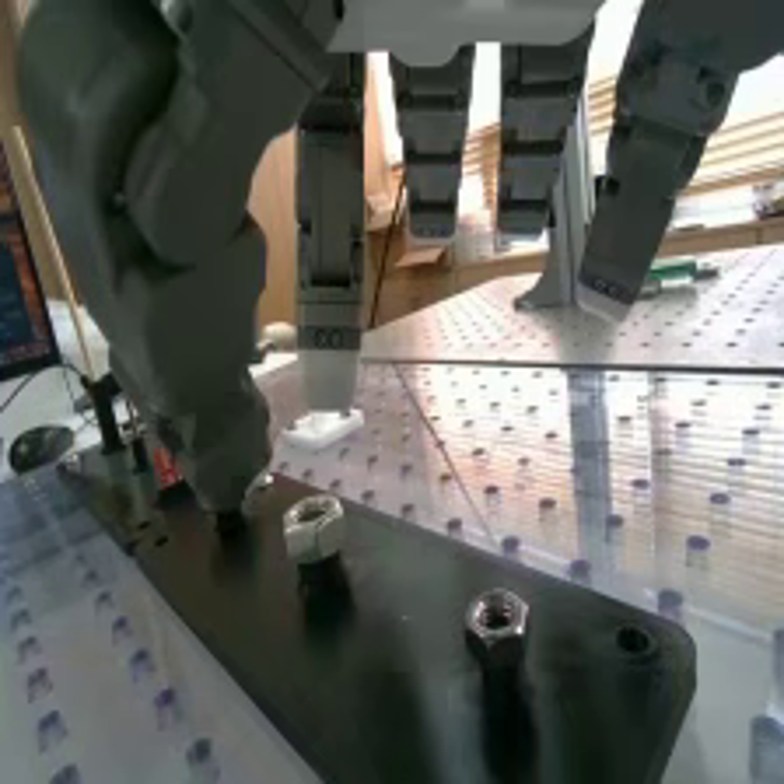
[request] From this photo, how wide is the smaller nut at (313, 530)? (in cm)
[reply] About 1.7 centimeters
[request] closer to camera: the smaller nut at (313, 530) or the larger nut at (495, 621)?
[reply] The larger nut
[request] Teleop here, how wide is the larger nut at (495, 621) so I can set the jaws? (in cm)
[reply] About 1.1 centimeters
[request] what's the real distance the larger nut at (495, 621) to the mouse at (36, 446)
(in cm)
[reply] About 73.6 centimeters
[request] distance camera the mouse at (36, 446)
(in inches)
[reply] About 25.1 inches
